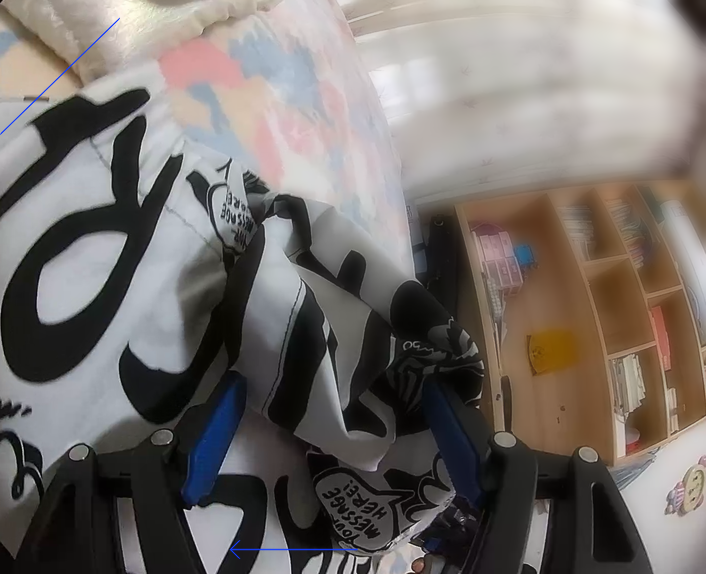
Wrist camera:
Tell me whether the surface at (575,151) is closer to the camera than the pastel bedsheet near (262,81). no
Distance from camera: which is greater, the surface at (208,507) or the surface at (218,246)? That would be the surface at (218,246).
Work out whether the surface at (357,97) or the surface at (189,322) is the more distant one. That would be the surface at (357,97).
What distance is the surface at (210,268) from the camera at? 13.1 cm.
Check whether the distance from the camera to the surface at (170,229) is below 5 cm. no
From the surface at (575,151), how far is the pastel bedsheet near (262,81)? They're about 147.8 cm apart.
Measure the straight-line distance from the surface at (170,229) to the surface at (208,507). Close to 12.0 cm.
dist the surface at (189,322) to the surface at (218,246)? Straight line: 4.2 cm.
